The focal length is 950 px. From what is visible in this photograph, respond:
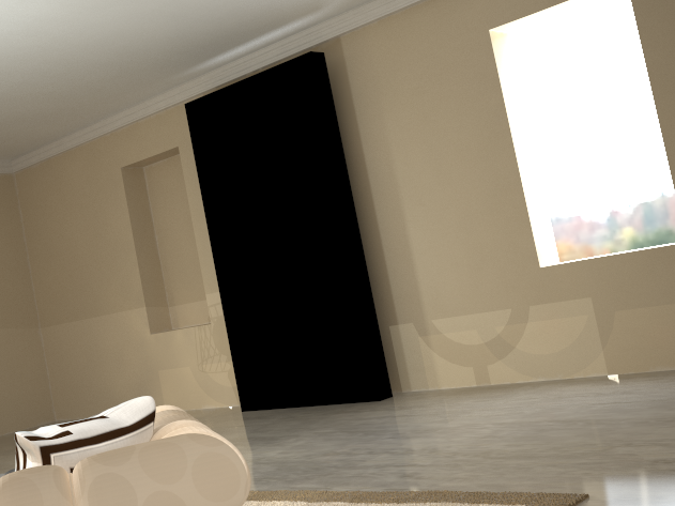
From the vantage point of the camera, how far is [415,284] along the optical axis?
18.9 ft

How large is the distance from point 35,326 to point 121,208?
5.30 ft

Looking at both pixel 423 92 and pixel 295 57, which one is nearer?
pixel 423 92

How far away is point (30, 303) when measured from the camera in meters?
8.22

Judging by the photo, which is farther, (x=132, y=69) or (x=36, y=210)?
(x=36, y=210)

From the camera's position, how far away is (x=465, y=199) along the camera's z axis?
549cm

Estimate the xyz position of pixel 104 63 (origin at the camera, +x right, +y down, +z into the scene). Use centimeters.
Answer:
(-147, -120, 585)

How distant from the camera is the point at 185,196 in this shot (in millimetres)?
7267

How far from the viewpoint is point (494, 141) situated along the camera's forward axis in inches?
210

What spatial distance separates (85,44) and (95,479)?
176 inches

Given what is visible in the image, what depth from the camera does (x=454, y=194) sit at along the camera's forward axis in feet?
18.1

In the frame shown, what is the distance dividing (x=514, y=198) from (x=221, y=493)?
4.15m

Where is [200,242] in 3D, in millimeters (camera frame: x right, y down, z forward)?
(-1002, -78, 6876)

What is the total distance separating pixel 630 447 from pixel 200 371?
4.19 meters

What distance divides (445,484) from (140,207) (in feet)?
15.6

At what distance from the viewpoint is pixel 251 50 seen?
628 cm

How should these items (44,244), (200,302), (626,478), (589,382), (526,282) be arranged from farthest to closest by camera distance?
(44,244), (200,302), (526,282), (589,382), (626,478)

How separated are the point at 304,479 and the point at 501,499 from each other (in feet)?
3.48

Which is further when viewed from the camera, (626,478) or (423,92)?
(423,92)

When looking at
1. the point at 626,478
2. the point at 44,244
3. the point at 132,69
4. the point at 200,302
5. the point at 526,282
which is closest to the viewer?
the point at 626,478

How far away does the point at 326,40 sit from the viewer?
19.5 ft

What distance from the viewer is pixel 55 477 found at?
1.32 metres

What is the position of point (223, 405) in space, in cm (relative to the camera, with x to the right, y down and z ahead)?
(-84, 111, 689)
